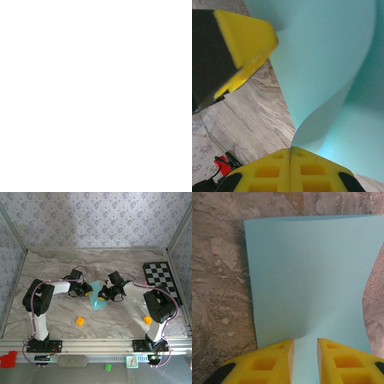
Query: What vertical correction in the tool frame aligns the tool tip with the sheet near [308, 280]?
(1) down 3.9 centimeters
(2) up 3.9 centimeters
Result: (2)
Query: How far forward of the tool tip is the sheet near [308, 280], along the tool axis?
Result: 0.9 centimeters.
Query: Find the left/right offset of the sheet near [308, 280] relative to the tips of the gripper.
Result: Right 0.2 centimeters.
